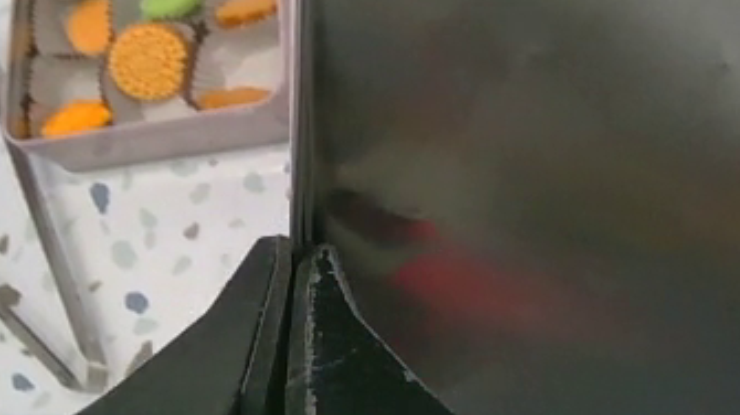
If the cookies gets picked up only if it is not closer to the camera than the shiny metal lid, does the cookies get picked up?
yes
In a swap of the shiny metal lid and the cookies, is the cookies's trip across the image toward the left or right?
right
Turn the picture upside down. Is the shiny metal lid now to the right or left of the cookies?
left
